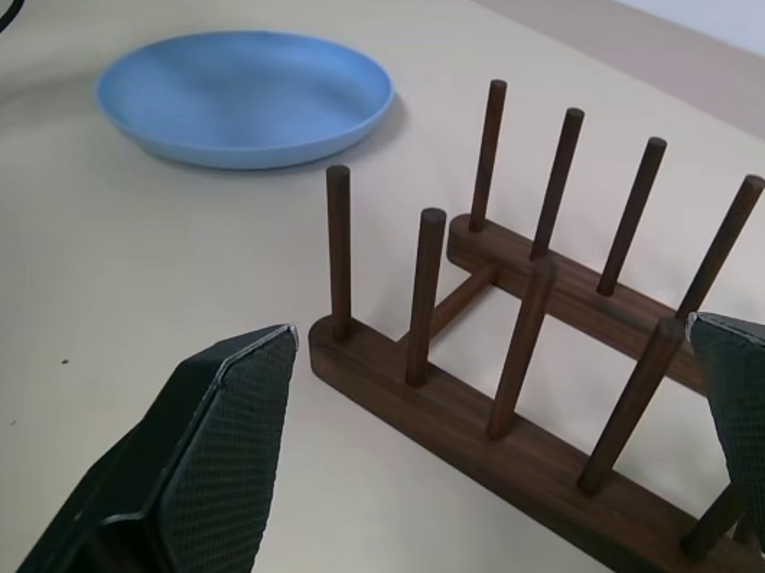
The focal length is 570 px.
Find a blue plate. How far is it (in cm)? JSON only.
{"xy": [228, 100], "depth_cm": 39.3}
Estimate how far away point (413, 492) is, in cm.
20.0
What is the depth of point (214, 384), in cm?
7.2
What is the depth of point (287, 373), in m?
0.099
